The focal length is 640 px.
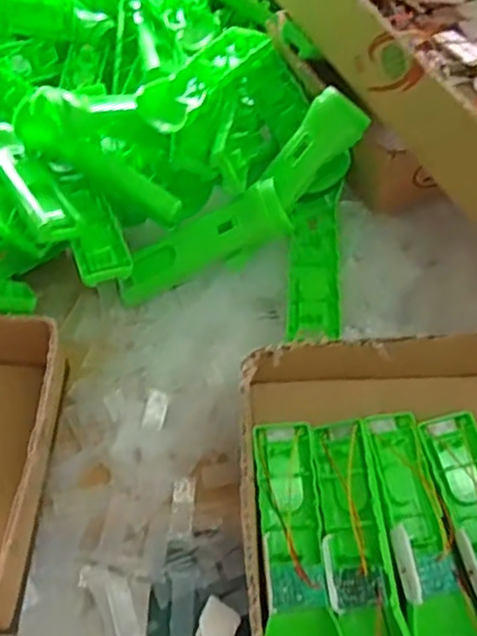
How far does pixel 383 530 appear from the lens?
0.444 meters

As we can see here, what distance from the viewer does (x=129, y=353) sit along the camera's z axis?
539 mm

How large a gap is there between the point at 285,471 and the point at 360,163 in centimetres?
25.7

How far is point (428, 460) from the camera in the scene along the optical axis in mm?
472

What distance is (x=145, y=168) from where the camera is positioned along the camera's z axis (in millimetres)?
595

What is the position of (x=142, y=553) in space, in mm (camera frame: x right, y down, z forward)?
(-71, 174, 466)

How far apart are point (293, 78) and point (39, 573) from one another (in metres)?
0.457

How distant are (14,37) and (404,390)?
53.9 cm

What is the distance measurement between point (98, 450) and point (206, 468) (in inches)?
3.32

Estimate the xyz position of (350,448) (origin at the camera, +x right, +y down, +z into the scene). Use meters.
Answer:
(0.077, 0.092, 0.451)

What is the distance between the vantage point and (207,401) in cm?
50.6

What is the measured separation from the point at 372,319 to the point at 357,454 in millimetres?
121

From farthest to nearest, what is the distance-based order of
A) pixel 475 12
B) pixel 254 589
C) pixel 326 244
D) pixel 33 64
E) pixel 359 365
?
pixel 33 64 → pixel 475 12 → pixel 326 244 → pixel 359 365 → pixel 254 589

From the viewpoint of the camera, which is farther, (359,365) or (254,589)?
(359,365)

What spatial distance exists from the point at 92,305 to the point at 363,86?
290 mm

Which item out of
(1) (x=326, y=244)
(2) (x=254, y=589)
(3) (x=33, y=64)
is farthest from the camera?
(3) (x=33, y=64)

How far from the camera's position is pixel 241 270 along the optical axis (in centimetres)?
55.3

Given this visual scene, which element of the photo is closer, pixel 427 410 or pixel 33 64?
pixel 427 410

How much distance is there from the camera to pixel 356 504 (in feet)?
1.436

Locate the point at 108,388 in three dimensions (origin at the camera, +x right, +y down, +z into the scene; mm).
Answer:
(-107, 59, 519)

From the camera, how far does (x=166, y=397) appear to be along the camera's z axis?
0.506m

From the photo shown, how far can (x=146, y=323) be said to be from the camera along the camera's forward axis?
0.554 meters

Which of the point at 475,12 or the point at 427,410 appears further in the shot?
the point at 475,12
